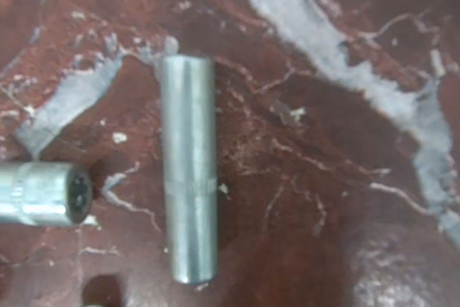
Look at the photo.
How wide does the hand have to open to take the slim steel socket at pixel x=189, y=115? about 1.2cm
